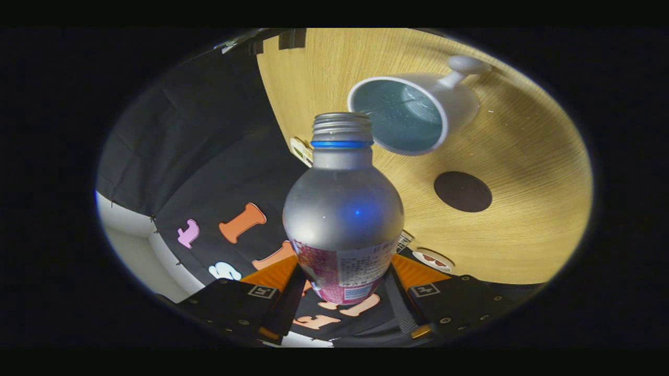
**Question:** In this picture, how far from the camera is the spot at <341, 102>? Answer in mm.
**Answer:** 215

**Question:** What's the distance from my viewpoint to the coaster at pixel <462, 191>? Answer in mm.
**Answer:** 169

**Question:** distance camera the spot at <447, 162>
Answer in mm.
**Answer:** 161

**Question:** How far apart are the coaster at pixel <462, 191> and the spot at <341, 102> in real space, point to point? Answer in mm.
**Answer:** 215

**Question:** How much distance separates the camera from the spot at <250, 212>? Answer in mm.
**Answer:** 597

**Question:** Does the camera see the spot at <255, 163> at a greater distance than the spot at <389, 115>?
**Answer:** yep

